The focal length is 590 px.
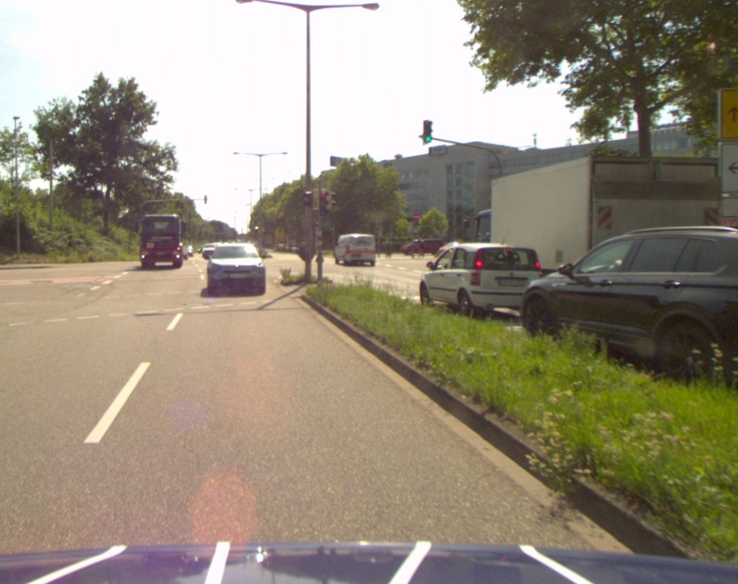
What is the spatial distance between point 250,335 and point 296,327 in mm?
1321

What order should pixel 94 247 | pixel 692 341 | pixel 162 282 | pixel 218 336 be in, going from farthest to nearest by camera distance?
1. pixel 94 247
2. pixel 162 282
3. pixel 218 336
4. pixel 692 341

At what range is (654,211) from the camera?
41.9ft

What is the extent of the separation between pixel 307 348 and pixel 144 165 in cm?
6428

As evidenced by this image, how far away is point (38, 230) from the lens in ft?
129

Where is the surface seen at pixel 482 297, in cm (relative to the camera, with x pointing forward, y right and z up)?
(1221, 191, -9)

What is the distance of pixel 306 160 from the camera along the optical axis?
2144cm

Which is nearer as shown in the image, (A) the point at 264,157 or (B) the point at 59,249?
(B) the point at 59,249

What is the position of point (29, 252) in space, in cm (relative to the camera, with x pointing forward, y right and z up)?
(3832, -2477, 267)

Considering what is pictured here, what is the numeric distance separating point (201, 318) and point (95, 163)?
5690 centimetres

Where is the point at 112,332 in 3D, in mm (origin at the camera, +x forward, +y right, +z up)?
(10514, -4940, -806)

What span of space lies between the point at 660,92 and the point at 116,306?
17.9 metres

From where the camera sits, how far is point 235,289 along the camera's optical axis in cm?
1831

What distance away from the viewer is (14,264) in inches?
1403

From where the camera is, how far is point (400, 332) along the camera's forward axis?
9.40m

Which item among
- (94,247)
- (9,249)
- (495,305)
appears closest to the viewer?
(495,305)

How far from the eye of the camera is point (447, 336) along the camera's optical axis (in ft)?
28.5

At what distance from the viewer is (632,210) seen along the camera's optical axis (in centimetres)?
1267

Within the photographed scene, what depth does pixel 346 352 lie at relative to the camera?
9.20m

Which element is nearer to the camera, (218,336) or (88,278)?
(218,336)

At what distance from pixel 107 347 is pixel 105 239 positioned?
45689 millimetres

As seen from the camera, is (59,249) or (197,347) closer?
(197,347)

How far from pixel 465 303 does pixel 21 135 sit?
4887 centimetres
